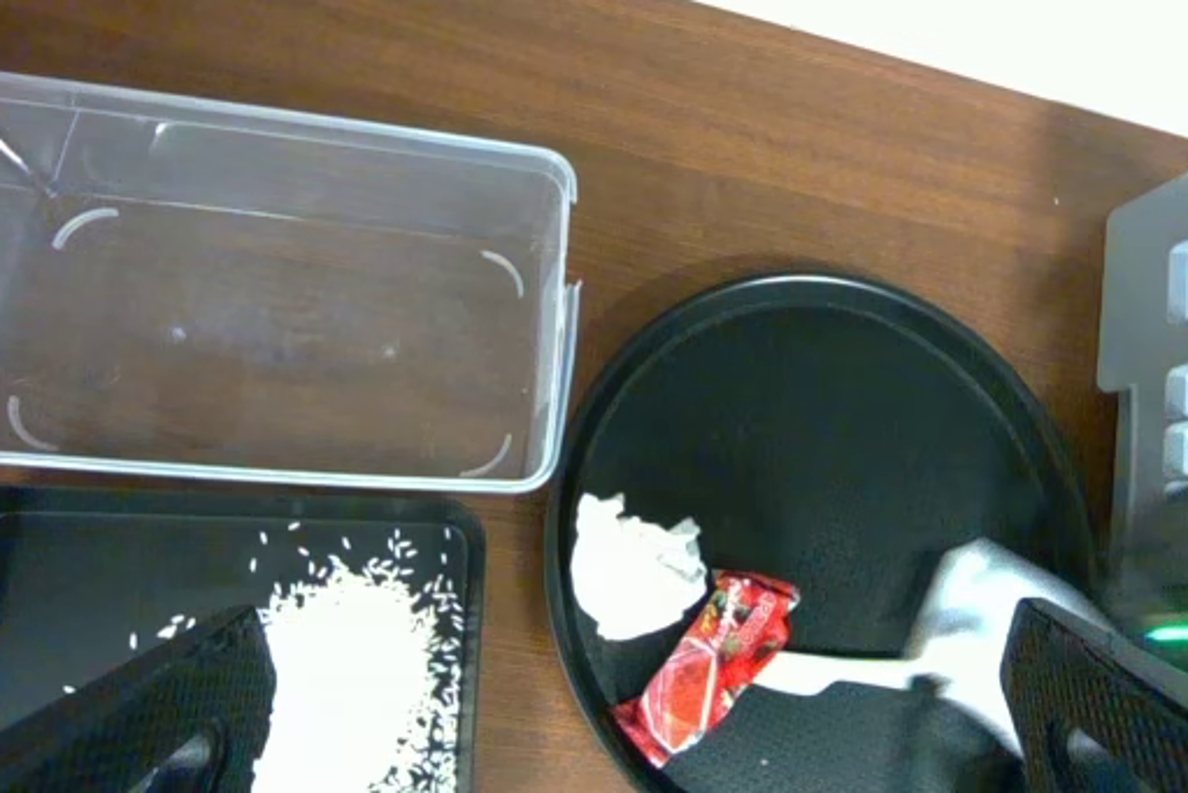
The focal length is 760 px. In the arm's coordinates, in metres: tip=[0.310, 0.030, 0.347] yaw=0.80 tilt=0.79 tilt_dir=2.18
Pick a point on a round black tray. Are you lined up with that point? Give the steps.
Round black tray: at (805, 417)
Where the gripper would land if lowered straight down: (522, 622)
Offset right in the image: about 0.178 m
Offset up in the image: about 0.132 m
Image right, in the arm's axes = (cos(yaw), sin(yaw)) = (cos(0.80), sin(0.80)) = (0.697, 0.717)
Image up, in the arm's axes = (-sin(yaw), cos(yaw)) = (-0.717, 0.697)
Move = offset right * image right + offset up * image up = 0.178 * (0.697, 0.717) + 0.132 * (-0.717, 0.697) = (0.029, 0.220) m
Goal = tip + move = (0.310, 0.030) + (0.029, 0.220) = (0.339, 0.250) m
Distance to move = sqrt(0.029^2 + 0.220^2) = 0.222 m
Lined up (within 0.02 m)? 0.222 >= 0.02, so no
